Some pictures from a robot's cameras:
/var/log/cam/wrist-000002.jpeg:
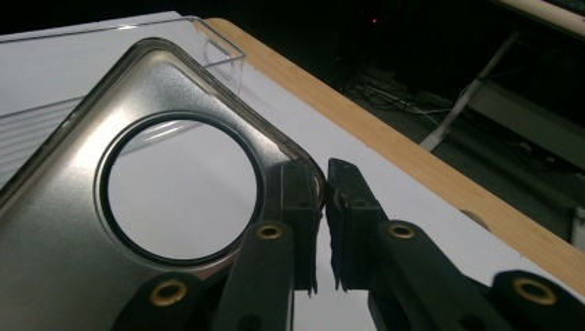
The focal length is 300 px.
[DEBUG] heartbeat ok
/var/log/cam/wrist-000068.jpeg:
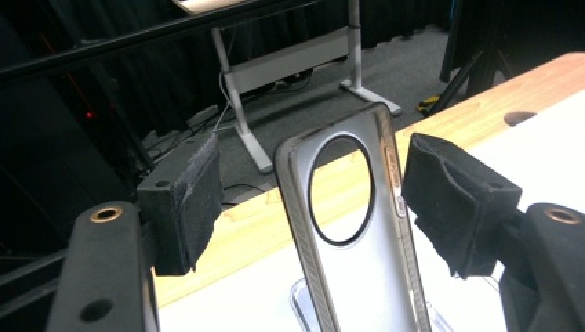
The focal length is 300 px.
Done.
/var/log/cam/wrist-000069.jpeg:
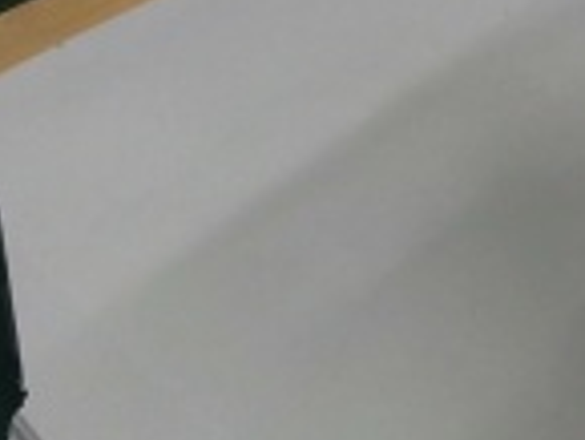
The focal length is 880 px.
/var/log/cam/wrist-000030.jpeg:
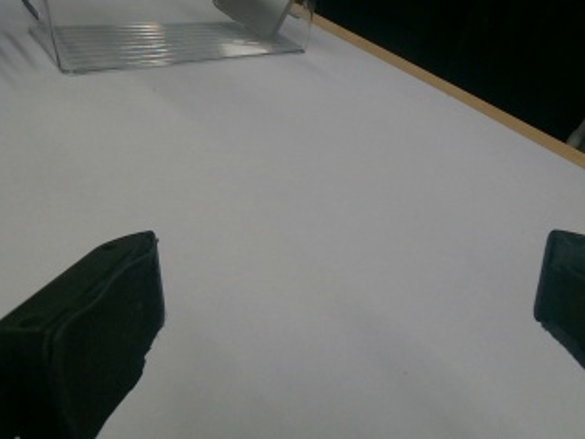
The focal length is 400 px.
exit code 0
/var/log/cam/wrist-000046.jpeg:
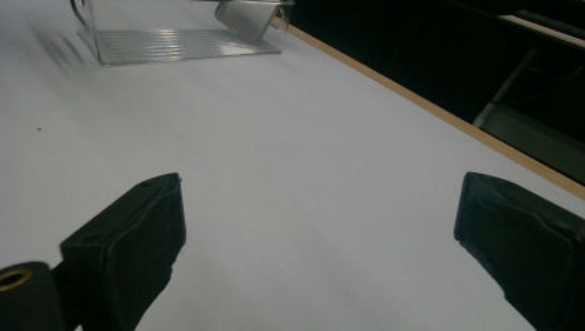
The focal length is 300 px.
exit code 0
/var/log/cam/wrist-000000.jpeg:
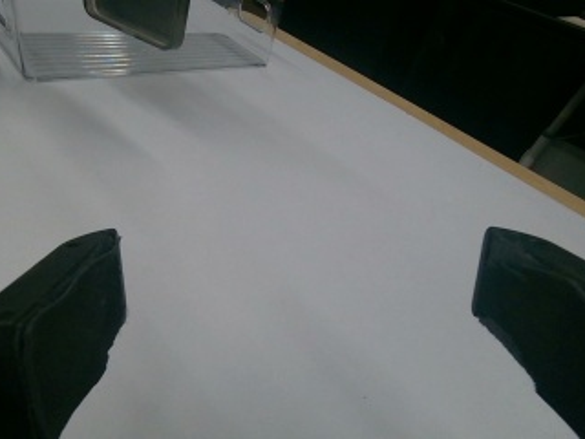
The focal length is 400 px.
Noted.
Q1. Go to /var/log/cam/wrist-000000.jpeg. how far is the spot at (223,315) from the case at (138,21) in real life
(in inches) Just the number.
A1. 6.6

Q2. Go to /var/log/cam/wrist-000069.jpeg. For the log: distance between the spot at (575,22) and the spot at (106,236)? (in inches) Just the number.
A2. 9.5

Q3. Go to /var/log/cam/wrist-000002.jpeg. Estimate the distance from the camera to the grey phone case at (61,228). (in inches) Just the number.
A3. 3.8

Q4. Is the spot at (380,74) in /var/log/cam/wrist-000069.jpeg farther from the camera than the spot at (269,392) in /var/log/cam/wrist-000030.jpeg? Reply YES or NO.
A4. YES

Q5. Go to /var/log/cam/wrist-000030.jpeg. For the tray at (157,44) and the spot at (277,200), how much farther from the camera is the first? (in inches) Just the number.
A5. 5.2

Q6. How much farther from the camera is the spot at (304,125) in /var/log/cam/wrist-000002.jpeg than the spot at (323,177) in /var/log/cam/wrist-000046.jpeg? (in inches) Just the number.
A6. 4.6

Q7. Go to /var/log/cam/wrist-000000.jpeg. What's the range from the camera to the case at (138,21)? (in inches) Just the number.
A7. 8.5

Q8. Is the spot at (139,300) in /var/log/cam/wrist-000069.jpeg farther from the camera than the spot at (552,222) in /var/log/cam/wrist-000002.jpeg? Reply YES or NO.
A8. NO

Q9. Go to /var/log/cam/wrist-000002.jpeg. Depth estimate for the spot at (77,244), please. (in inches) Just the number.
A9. 3.9

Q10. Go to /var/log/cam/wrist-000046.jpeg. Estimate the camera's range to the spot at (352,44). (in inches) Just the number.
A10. 60.6

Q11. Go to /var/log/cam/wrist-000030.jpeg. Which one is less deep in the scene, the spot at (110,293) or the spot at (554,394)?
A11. spot at (110,293)

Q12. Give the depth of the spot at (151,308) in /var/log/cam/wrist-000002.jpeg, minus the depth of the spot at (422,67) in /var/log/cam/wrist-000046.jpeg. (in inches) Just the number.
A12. -65.1

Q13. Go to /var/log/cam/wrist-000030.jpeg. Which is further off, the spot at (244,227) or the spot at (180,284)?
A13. spot at (244,227)

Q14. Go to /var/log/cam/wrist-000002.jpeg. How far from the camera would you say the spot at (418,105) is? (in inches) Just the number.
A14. 73.9

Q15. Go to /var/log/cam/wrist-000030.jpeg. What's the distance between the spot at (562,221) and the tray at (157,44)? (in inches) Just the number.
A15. 14.9

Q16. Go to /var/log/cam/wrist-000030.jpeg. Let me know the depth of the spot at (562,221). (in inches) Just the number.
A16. 11.3

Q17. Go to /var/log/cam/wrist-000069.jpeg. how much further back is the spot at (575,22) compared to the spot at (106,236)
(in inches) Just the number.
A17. 3.2

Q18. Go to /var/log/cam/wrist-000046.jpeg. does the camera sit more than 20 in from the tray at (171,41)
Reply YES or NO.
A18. NO

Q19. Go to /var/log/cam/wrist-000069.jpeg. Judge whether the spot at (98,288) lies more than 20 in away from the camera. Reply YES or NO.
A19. NO

